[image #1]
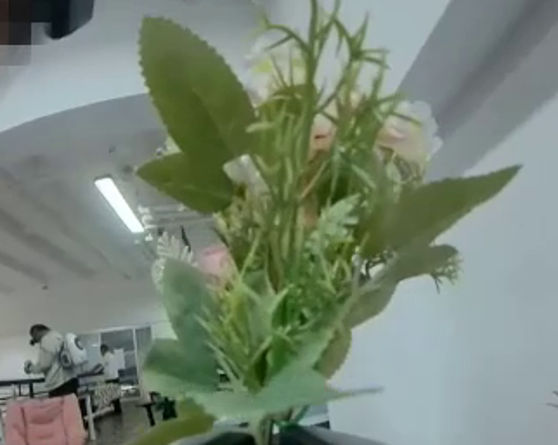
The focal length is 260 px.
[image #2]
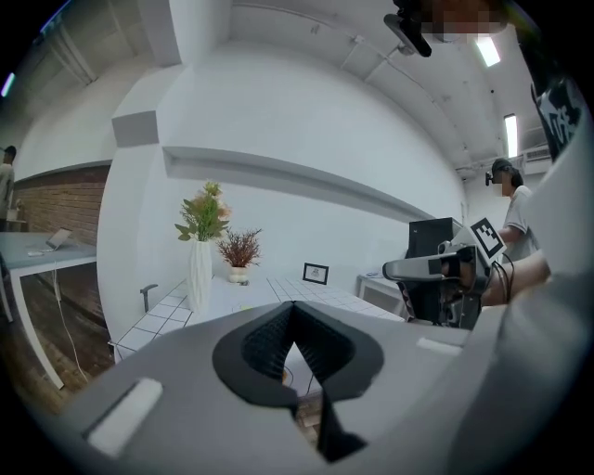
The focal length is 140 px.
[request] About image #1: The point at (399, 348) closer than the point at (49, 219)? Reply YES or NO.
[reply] YES.
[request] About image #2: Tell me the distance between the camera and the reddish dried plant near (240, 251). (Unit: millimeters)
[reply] Maybe 645 mm.
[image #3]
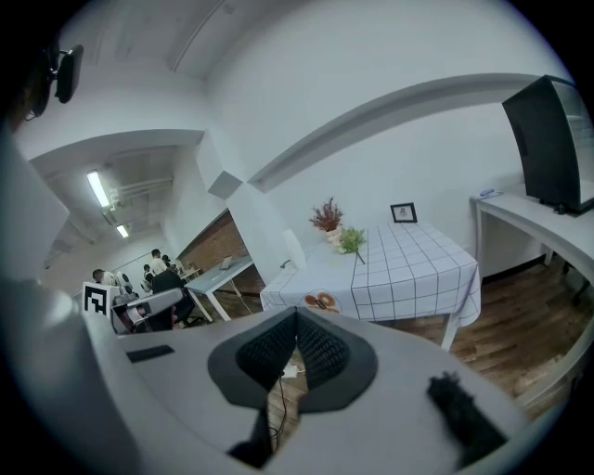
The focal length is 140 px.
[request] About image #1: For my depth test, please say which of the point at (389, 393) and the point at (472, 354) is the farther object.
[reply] The more distant is the point at (389, 393).
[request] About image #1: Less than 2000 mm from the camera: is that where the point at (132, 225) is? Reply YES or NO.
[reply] NO.
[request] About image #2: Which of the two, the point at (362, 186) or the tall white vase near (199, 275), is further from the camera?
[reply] My answer is the point at (362, 186).
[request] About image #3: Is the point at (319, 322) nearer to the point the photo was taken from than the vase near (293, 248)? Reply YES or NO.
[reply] YES.
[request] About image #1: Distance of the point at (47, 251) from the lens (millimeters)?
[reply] About 3568 mm from the camera.
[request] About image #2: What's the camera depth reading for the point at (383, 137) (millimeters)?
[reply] About 1105 mm.
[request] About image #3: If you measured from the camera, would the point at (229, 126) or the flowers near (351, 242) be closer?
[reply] The flowers near (351, 242) are in front.
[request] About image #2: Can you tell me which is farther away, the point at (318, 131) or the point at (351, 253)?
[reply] the point at (351, 253)
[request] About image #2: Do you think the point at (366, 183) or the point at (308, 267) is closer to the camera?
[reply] the point at (308, 267)
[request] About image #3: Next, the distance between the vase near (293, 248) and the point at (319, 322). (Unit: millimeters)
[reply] It comes to 610 mm.
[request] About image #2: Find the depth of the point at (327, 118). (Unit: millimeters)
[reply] I'd say 906 mm.
